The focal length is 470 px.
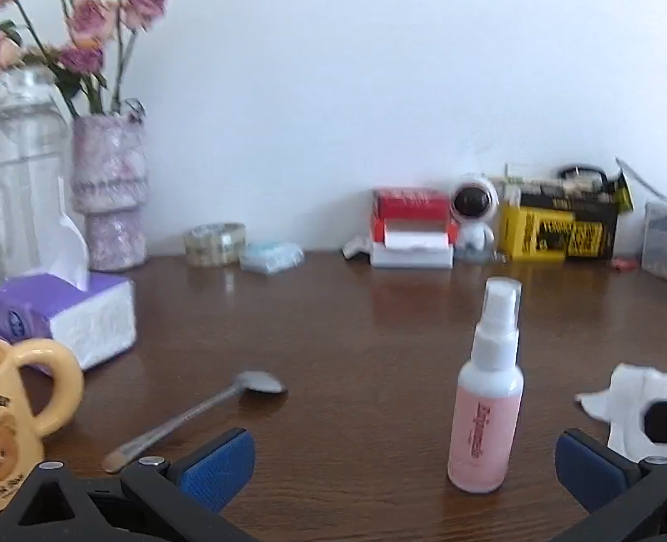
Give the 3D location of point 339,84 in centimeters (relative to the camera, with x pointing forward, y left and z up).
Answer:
(69.6, -0.1, 29.4)

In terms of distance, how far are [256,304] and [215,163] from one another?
0.310m

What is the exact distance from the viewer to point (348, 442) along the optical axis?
0.921 ft

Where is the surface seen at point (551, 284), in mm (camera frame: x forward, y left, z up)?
(591, -297, -14)

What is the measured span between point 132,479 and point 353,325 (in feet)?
1.261

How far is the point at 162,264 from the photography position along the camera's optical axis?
701 millimetres

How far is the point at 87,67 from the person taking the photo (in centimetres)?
52.6

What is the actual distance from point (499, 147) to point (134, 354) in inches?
24.62

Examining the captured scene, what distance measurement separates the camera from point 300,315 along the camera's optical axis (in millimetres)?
490

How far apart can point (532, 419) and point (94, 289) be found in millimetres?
367

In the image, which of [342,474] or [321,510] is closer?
[321,510]

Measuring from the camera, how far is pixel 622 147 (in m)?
0.709

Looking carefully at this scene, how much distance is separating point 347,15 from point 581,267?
1.808 feet

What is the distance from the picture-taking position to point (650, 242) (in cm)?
65.1

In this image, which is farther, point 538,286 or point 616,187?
point 616,187

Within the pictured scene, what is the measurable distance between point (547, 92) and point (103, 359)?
74.5 cm

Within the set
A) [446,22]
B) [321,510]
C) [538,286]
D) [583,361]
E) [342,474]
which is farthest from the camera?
[446,22]

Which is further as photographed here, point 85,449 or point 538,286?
point 538,286

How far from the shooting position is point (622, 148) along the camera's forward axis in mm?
709

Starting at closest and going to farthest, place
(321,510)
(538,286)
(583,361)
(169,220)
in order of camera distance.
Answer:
1. (321,510)
2. (583,361)
3. (538,286)
4. (169,220)

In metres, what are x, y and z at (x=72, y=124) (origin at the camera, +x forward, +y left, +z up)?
(0.602, 0.398, 0.226)

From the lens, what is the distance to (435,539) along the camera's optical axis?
0.197m

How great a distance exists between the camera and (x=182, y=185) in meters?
0.732
